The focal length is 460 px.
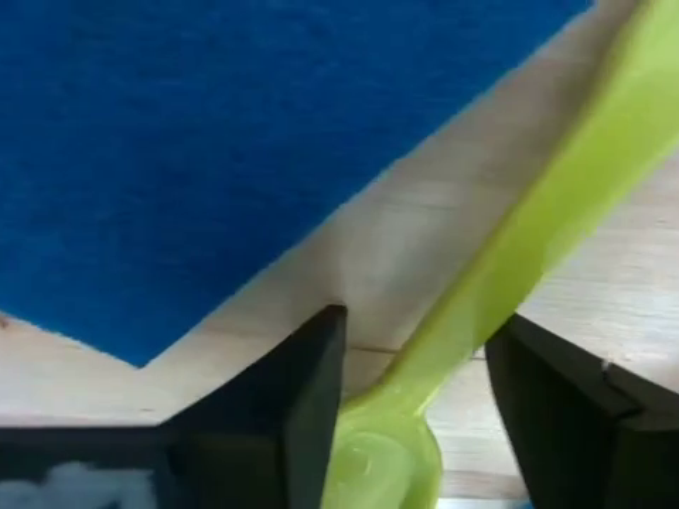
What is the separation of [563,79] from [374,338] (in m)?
0.07

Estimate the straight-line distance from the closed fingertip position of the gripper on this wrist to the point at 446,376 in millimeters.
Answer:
12

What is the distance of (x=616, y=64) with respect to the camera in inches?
2.50

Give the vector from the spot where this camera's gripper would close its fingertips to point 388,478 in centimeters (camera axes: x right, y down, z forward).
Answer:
(-0.7, 4.3, 1.5)

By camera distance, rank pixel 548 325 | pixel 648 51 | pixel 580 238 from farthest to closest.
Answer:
pixel 548 325 > pixel 580 238 > pixel 648 51

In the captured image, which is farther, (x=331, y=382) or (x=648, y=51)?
(x=331, y=382)

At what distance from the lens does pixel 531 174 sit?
0.08 m

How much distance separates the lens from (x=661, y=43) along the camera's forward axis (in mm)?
61

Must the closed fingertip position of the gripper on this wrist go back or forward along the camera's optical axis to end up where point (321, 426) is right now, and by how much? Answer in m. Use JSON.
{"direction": "back", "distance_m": 0.025}

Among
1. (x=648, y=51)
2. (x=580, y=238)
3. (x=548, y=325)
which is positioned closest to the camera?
(x=648, y=51)

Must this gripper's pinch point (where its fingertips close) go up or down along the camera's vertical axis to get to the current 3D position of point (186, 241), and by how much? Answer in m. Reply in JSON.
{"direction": "up", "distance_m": 0.020}

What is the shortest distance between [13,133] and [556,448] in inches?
3.76

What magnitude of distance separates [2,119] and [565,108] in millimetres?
83

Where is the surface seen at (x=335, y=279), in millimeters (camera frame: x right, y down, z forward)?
(-1, 5, 95)

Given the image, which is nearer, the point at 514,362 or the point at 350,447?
the point at 514,362

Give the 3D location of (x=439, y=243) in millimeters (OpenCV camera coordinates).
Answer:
(20, -2, 89)

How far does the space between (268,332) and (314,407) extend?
0.113 feet

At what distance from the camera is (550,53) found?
0.214 feet

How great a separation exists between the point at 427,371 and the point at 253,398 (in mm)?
50

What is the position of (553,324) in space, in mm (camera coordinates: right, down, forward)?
(49, 16, 102)

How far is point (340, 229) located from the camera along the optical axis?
0.286 ft

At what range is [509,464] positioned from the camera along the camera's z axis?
0.15 meters

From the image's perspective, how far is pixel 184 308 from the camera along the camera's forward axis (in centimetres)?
9.2

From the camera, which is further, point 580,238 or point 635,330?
point 635,330

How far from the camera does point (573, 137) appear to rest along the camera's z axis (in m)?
0.07

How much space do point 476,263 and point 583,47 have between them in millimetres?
41

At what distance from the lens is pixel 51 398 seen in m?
0.12
